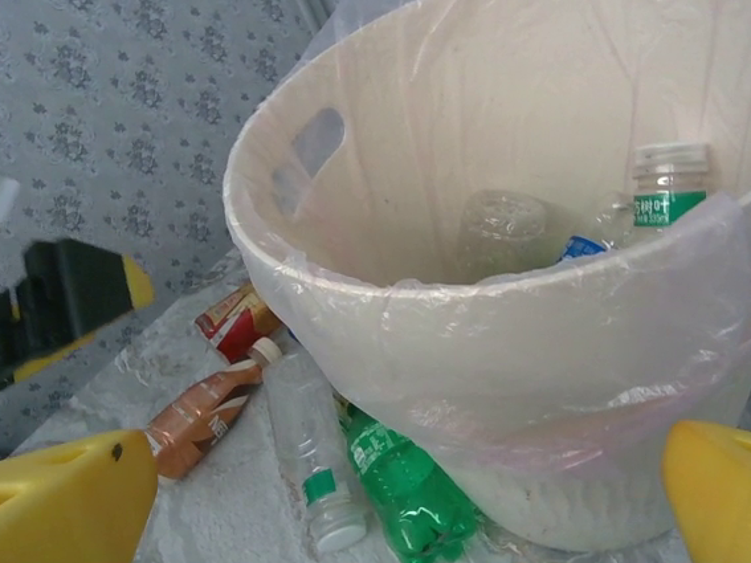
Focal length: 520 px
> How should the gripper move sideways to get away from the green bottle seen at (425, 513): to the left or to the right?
left
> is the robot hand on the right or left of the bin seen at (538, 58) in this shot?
left
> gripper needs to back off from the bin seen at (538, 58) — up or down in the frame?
down
